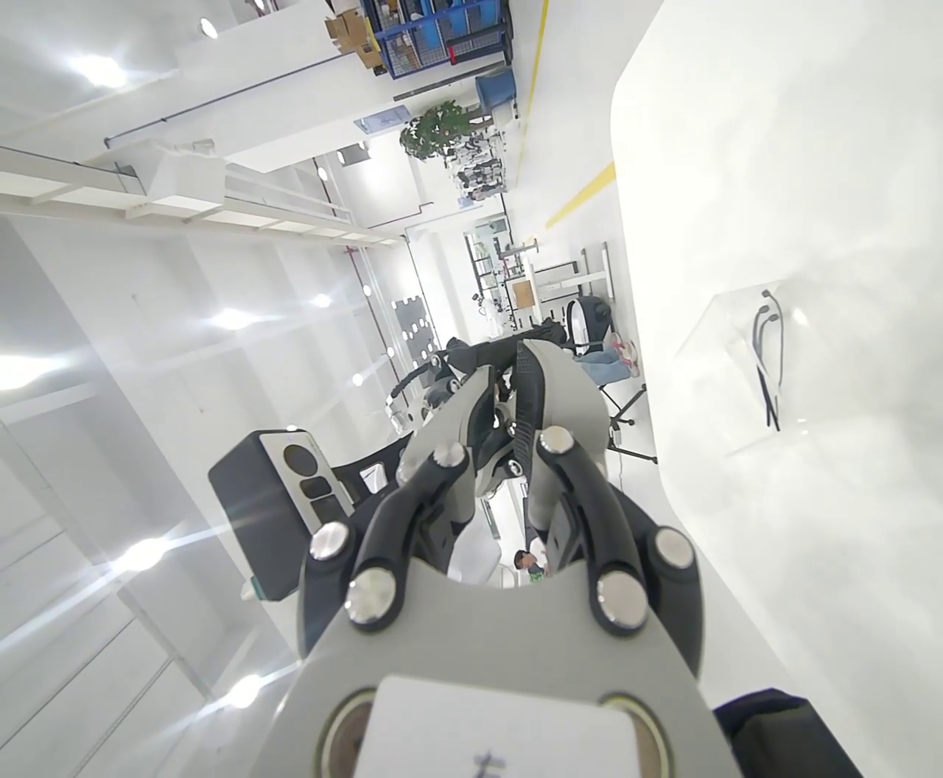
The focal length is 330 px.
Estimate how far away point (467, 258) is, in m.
6.827
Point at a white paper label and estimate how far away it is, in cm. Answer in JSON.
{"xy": [427, 728], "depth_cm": 4.5}
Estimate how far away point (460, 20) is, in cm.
377.4
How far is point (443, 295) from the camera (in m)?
6.917
